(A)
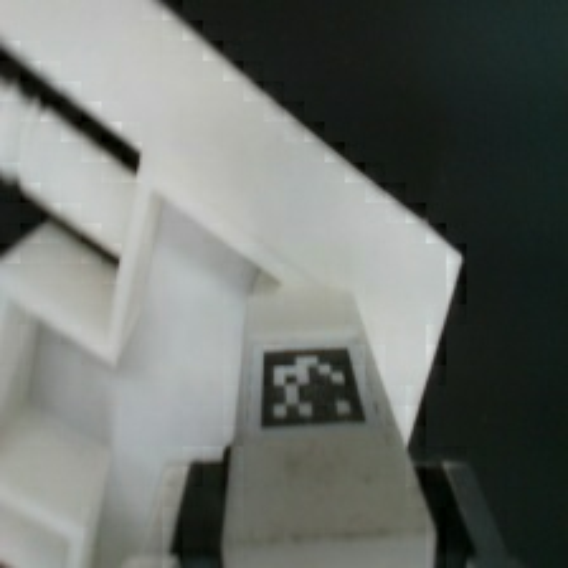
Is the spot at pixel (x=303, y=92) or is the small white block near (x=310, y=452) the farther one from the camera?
My answer is the spot at pixel (x=303, y=92).
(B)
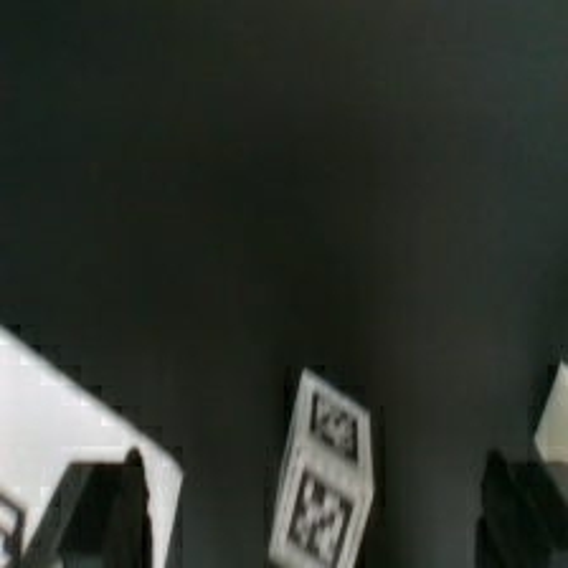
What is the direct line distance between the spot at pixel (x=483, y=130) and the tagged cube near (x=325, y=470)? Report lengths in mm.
approx 92 millimeters
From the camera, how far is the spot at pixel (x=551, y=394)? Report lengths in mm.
160 millimeters.
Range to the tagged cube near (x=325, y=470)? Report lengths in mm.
147 millimeters.
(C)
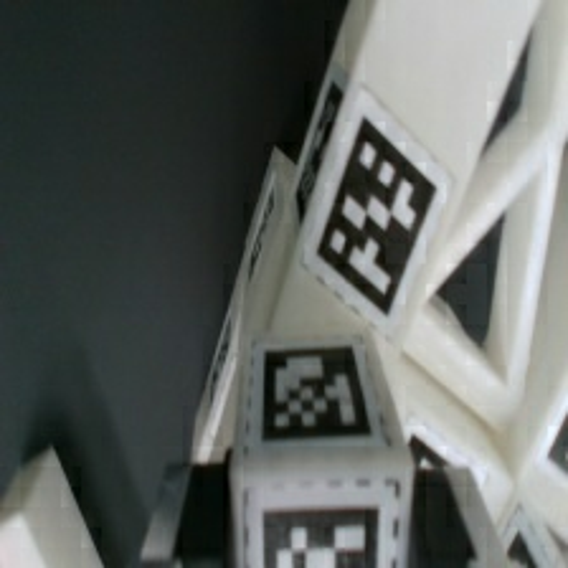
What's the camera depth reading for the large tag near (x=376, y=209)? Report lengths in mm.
98 millimeters or so.
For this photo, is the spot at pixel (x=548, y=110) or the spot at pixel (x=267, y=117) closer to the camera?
the spot at pixel (x=548, y=110)
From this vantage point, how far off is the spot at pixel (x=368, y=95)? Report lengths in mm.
The camera is 93 millimeters from the spot at pixel (x=368, y=95).
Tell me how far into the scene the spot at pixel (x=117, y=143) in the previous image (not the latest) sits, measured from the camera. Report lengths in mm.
About 169 millimeters.
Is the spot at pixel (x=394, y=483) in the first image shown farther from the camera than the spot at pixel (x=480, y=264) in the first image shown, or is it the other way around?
It's the spot at pixel (x=480, y=264) in the first image shown.
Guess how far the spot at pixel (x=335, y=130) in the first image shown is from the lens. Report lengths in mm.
It's roughly 139 millimeters from the lens.
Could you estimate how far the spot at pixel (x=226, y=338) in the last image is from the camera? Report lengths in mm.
Roughly 182 millimeters from the viewpoint.
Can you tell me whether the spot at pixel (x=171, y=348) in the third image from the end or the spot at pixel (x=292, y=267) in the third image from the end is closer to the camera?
Going with the spot at pixel (x=292, y=267) in the third image from the end.
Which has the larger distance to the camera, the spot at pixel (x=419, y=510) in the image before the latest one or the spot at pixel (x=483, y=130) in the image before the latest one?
The spot at pixel (x=419, y=510) in the image before the latest one is the more distant one.
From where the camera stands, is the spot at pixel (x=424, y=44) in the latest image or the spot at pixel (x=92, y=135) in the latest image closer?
That's the spot at pixel (x=424, y=44) in the latest image.
